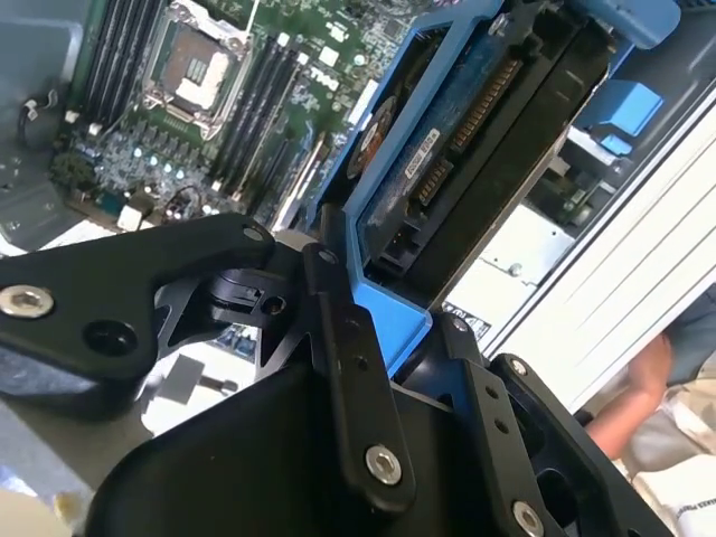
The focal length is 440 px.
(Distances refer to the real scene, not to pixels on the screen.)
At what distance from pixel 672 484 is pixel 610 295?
499 millimetres

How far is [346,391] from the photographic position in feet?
0.240

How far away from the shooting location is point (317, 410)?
75mm

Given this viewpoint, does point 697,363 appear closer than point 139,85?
No

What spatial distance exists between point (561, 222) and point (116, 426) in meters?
0.317

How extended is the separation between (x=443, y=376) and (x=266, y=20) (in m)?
0.361

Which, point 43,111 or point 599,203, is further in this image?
point 43,111

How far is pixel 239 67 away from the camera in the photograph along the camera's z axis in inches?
14.96

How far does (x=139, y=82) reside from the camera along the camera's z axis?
0.386 m

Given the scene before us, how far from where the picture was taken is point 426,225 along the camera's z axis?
4.99 inches

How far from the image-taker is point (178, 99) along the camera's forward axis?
1.283 ft

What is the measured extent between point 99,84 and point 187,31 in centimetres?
9.5

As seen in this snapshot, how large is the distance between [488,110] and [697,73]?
0.800 feet

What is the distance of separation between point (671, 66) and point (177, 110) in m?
0.381

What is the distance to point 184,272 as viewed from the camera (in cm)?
8.6

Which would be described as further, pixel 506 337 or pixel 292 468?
pixel 506 337

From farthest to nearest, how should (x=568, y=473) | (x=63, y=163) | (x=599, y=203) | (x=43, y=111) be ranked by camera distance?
(x=63, y=163) > (x=43, y=111) > (x=599, y=203) > (x=568, y=473)

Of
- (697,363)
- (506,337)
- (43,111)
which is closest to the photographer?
(506,337)

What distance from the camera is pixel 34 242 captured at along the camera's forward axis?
0.335 meters

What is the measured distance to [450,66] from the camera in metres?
0.136

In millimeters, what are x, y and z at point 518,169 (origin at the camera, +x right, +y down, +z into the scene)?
(44, -27, 119)

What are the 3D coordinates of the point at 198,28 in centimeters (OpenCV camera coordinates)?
(-13.3, -20.1, 36.7)

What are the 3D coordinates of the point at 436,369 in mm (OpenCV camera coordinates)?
(20, 25, 109)
